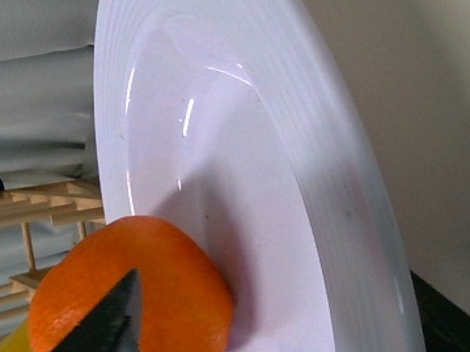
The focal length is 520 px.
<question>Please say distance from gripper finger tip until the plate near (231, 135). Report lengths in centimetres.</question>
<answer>8.1</answer>
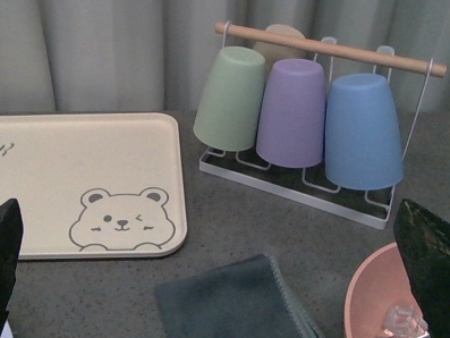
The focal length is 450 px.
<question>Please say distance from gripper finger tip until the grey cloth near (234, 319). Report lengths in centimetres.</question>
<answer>33.9</answer>
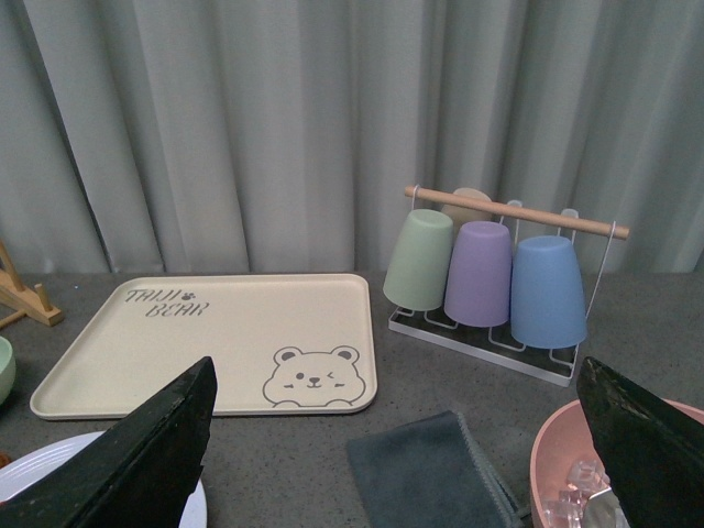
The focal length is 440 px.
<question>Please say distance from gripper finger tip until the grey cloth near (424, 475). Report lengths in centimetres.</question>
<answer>33.8</answer>
